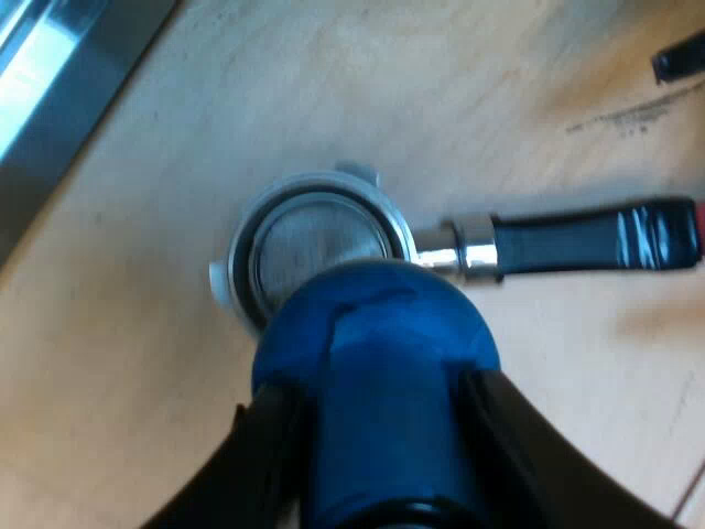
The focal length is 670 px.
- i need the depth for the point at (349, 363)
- ~10.7 cm.
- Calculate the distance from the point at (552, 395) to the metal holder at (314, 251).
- ~10.7 cm.
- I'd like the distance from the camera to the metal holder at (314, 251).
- ~22.6 cm.
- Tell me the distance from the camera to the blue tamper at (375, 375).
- ~10.1 cm.
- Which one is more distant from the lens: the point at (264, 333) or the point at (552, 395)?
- The point at (552, 395).
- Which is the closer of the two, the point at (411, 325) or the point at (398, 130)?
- The point at (411, 325).
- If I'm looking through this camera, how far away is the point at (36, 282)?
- ~23.6 cm.
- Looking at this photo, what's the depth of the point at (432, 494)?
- ~7.8 cm.
